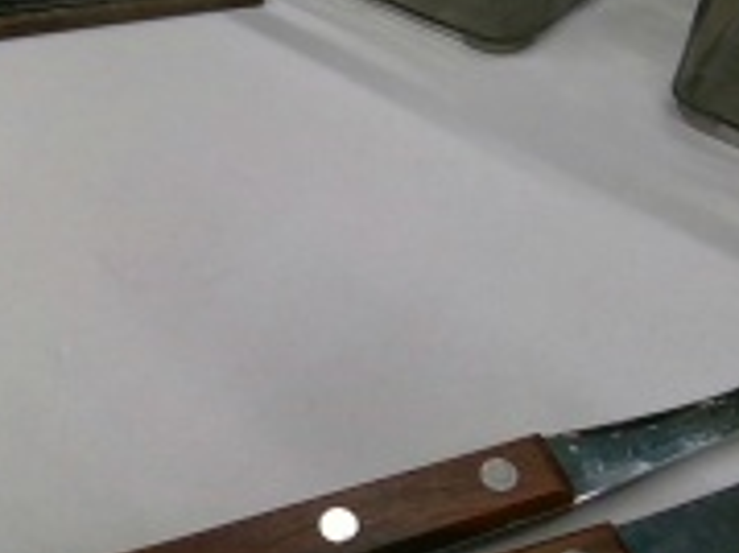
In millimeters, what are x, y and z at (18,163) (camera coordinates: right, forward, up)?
(-85, 209, 28)

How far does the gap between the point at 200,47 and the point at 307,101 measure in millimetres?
39

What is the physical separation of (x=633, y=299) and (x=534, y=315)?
1.9 cm

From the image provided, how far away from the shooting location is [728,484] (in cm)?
15.3

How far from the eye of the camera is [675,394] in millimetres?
166

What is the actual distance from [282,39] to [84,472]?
0.448ft

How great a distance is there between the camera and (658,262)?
0.19 metres

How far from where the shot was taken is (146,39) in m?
0.24

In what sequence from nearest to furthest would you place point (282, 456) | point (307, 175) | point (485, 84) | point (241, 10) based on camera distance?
1. point (282, 456)
2. point (307, 175)
3. point (485, 84)
4. point (241, 10)

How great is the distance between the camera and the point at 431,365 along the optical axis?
16.9cm

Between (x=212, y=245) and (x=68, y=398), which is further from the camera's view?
(x=212, y=245)

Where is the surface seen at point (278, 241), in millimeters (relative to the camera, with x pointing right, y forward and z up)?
(-20, 191, 7)

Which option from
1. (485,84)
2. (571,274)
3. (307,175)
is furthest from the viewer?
(485,84)

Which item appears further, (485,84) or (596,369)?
(485,84)

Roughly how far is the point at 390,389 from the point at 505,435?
22 millimetres

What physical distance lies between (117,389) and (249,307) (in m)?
0.03

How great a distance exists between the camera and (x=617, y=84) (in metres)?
0.23

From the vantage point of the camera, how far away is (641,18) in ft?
0.81

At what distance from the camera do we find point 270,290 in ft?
0.60

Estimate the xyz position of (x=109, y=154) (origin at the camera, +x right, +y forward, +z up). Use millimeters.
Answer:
(-63, 211, 29)

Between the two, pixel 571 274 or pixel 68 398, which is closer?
pixel 68 398

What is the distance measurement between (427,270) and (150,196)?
2.57 inches

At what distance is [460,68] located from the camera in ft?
0.76
